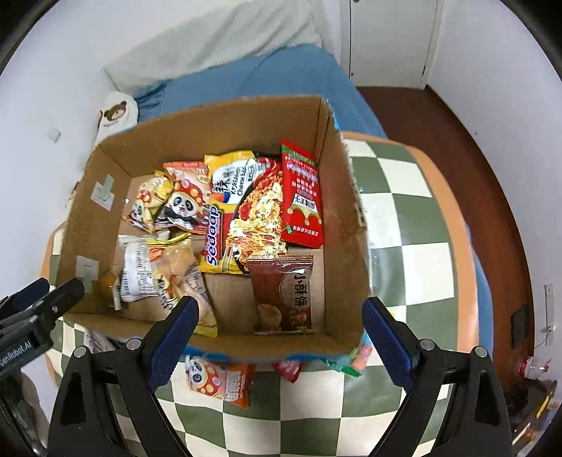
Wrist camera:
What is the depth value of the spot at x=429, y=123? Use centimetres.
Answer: 133.7 centimetres
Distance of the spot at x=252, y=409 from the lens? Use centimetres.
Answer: 22.0 centimetres
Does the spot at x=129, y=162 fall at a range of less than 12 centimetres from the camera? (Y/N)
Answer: N
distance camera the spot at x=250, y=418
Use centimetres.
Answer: 21.6 centimetres
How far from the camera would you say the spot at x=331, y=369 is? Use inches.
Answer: 9.0 inches
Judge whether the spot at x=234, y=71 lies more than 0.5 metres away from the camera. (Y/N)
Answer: Y
